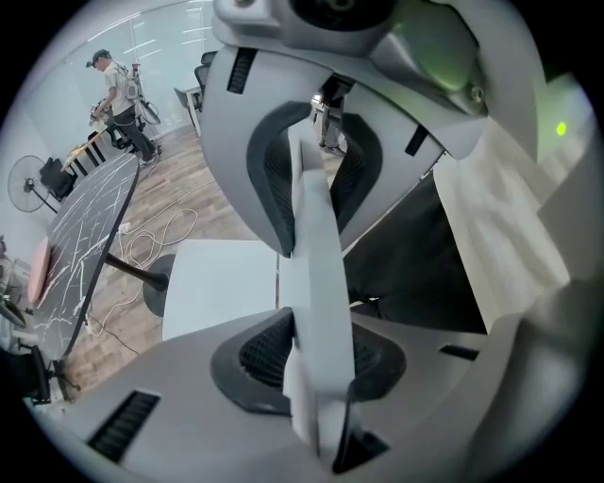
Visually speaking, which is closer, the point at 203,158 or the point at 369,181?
the point at 369,181

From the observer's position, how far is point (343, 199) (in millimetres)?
91

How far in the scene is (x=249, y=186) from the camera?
8.7 cm

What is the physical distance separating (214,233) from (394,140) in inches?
43.74

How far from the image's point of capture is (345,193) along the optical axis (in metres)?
0.091

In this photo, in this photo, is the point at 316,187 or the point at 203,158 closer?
the point at 316,187

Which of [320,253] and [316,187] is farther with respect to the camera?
[316,187]

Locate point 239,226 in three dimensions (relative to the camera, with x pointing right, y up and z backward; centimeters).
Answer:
(-46.8, 10.0, -99.0)

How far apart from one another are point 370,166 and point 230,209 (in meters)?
1.163

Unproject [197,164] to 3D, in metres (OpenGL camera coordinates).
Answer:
(-1.179, 0.851, -1.270)

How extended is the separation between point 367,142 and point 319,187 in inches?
1.86

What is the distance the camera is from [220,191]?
44.13 inches

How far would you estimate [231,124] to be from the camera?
0.082 m

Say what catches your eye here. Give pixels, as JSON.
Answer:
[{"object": "seat", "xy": [218, 284]}]

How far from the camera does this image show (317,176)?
0.286 feet

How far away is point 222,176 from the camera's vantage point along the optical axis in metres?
0.088

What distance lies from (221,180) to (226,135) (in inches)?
1.40

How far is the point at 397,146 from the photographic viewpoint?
82mm
